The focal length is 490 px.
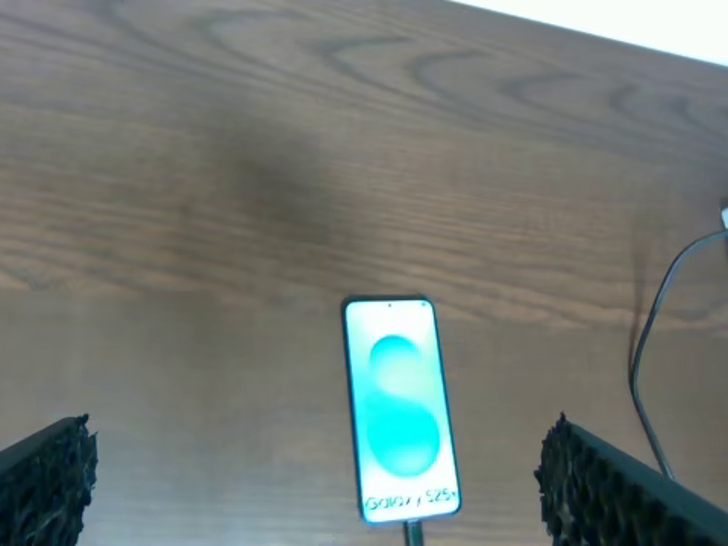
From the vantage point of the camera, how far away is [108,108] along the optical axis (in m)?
0.368

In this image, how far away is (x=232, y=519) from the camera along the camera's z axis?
1.018 feet

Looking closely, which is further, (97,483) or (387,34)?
(387,34)

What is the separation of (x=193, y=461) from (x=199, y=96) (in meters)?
0.285

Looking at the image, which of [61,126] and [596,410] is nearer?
[61,126]

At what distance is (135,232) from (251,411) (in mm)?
153

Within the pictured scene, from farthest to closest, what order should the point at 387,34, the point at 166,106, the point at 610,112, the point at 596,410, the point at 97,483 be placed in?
the point at 610,112 → the point at 387,34 → the point at 596,410 → the point at 166,106 → the point at 97,483

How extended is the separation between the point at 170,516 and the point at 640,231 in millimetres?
492

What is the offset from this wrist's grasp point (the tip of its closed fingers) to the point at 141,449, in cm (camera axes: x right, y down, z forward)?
(-13.4, 8.0, 21.0)

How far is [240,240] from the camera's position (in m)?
0.371

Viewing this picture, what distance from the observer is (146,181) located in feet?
1.182

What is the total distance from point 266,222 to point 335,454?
181 millimetres

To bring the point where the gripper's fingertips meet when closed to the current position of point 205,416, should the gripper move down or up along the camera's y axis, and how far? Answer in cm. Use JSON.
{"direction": "down", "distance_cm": 6.3}

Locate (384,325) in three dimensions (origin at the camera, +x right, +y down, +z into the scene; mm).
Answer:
(15, 40, 380)

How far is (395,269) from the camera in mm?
408

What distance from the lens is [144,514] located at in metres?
0.294

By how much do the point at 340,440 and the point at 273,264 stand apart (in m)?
0.138

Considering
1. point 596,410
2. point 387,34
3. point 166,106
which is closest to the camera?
point 166,106

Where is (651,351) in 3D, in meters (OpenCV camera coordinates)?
(0.260, 0.071, 0.468)

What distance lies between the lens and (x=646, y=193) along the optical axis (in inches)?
21.10

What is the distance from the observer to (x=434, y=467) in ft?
1.176

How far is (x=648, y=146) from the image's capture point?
0.562m

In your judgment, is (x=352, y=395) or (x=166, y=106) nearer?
(x=352, y=395)

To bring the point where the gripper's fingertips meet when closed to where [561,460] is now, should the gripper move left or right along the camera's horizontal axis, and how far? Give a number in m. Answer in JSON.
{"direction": "right", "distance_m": 0.047}

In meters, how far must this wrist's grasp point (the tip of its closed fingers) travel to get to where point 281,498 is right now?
0.262

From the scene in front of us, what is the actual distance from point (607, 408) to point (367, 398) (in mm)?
217

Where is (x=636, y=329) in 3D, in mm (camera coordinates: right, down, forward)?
(248, 52, 470)
